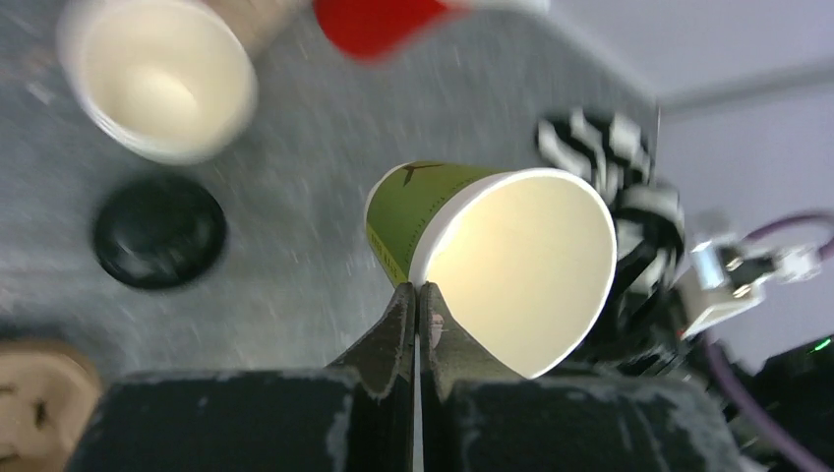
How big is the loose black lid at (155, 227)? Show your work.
Real span: about 9.0 cm
Opposite edges: (134, 180), (182, 285)
Span in pixels = sqrt((182 - 134)^2 + (285 - 180)^2) = 115 px
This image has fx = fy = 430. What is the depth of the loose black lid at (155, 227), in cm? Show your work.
Distance = focal length * real span / span in pixels = 430 * 9.0 / 115 = 33.7 cm
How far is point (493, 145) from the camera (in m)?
0.588
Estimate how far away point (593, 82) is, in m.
0.729
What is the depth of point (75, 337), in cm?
32.4
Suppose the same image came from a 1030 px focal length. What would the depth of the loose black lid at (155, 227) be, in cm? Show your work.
Distance = focal length * real span / span in pixels = 1030 * 9.0 / 115 = 80.6 cm
